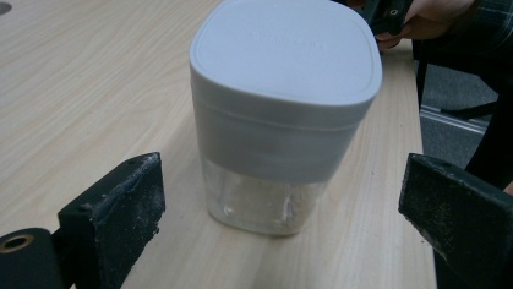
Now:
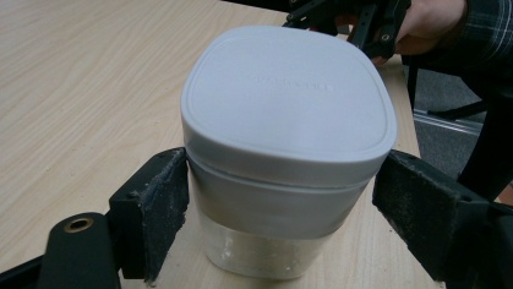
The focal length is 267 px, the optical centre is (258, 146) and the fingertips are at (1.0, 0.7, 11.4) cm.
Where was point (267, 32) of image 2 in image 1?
out of view
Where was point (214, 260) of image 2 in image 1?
[215, 213]
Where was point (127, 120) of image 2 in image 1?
[141, 88]
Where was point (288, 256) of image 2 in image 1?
[282, 206]
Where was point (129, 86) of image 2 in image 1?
[144, 57]
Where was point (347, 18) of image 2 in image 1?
[359, 1]
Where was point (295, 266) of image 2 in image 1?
[289, 219]
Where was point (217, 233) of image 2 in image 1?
[217, 178]
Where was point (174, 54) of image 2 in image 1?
[188, 31]
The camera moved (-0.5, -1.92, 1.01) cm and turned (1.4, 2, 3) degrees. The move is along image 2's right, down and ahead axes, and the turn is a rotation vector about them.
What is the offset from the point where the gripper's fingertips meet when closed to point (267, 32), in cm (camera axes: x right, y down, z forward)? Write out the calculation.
In image 1: out of view, so can't triangulate
Estimated depth ≈ 11.3 cm
Right of the camera = (x − centre x) × depth ÷ focal length = (267 − 258) × 11.3 ÷ 267 = 0.4 cm
Down from the camera = (y − centre y) × depth ÷ focal length = (32 − 146) × 11.3 ÷ 267 = -4.8 cm
Offset = (right, down, depth) − fingertips = (0.4, -4.8, 11.3) − (1.0, 0.7, 11.4) = (-0.6, -5.5, -0.1) cm
Is that point where the fingertips would close? no
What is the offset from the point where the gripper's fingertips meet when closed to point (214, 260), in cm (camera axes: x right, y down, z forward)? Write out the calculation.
In image 1: (215, 213)
Lens distortion: small
With the camera's turn undone = (215, 213) rotated by (-1.4, -2, -3) degrees = (209, 223)
Shift in y = 223 − 260 = -37 px
Pixels from centre = 223 − 146 = 77 px
Depth = (focal length × move down − pixels from centre × move ahead) ÷ shift = (267 × (-1.92) − 77 × 1.01) ÷ (-37) = (-512.64 − 77.77) ÷ (-37) = -590.41 ÷ (-37) = 16.0 cm
Right of the camera = (x − centre x) × depth ÷ focal length = (214 − 258) × 16.0 ÷ 267 = -2.6 cm
Down from the camera = (y − centre y) × depth ÷ focal length = (260 − 146) × 16.0 ÷ 267 = 6.8 cm
Offset = (right, down, depth) − fingertips = (-2.6, 6.8, 16.0) − (1.0, 0.7, 11.4) = (-3.6, 6.1, 4.6) cm
Is that point where the fingertips would close? no
